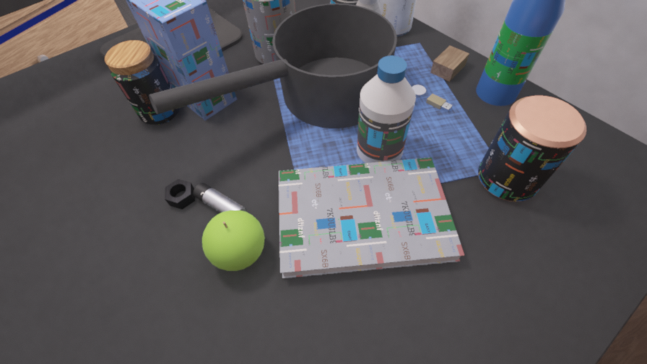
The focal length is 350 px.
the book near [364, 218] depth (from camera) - 406 mm
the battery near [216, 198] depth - 427 mm
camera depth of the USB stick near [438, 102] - 522 mm
